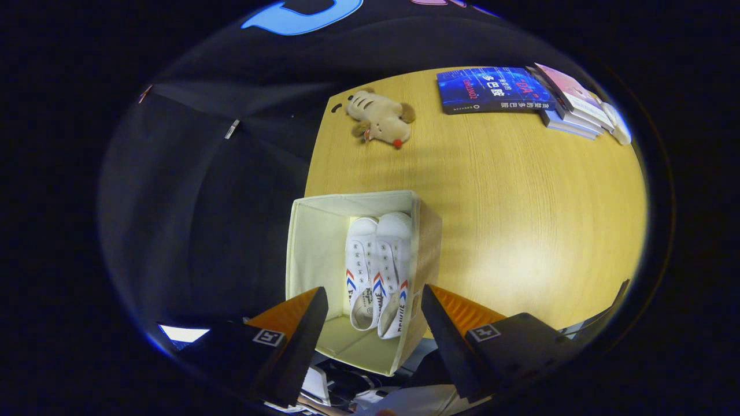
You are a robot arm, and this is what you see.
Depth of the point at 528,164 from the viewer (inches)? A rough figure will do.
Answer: 10 in
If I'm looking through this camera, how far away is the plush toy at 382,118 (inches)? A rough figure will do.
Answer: 15 in
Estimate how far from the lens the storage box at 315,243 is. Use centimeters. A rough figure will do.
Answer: 31 cm
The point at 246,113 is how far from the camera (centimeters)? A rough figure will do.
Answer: 65 cm
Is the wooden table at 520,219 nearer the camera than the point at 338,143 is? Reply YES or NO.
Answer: YES
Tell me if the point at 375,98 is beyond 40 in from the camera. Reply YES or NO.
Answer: NO
